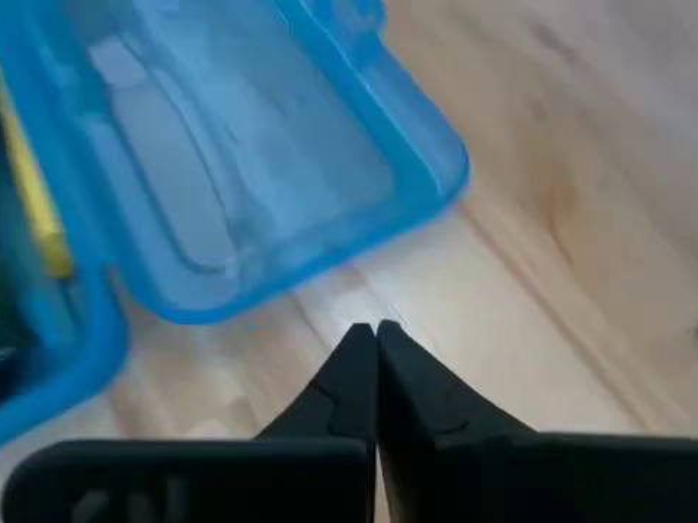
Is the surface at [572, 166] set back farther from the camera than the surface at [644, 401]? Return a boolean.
true
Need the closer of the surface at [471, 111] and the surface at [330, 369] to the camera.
surface at [330, 369]
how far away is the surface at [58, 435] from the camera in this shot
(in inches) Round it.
7
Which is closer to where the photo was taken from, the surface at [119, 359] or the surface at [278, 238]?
surface at [119, 359]
